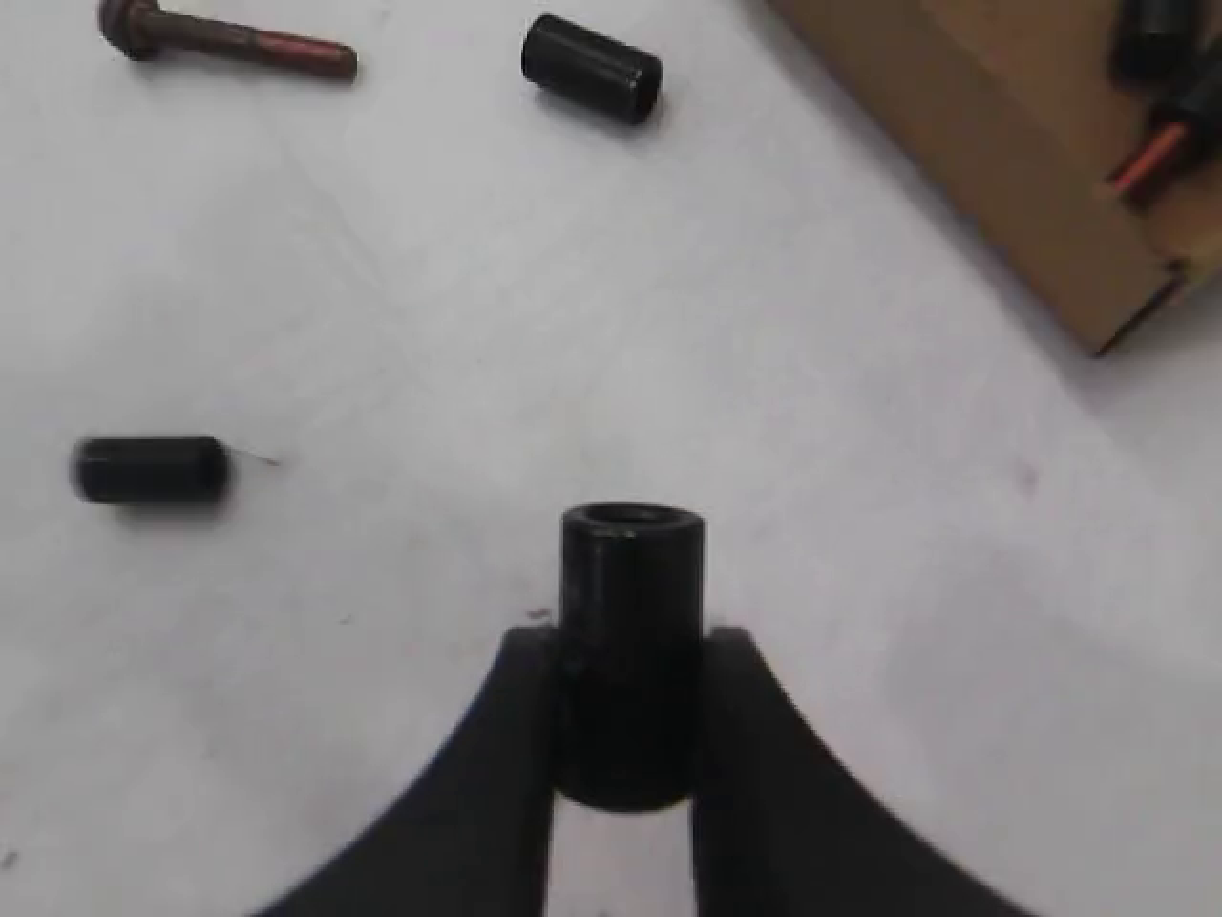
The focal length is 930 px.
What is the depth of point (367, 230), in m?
0.292
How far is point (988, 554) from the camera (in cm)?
25.1
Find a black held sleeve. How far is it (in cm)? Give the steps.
Location: (631, 575)
Endpoints: (625, 811), (634, 503)
Size in pixels = √((634 - 625)² + (811 - 503)²) = 308 px
Actual size ≈ 3.6 cm
Distance = focal length × actual size / size in pixels = 930 × 3.6 / 308 = 10.9 cm
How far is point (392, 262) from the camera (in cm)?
28.9
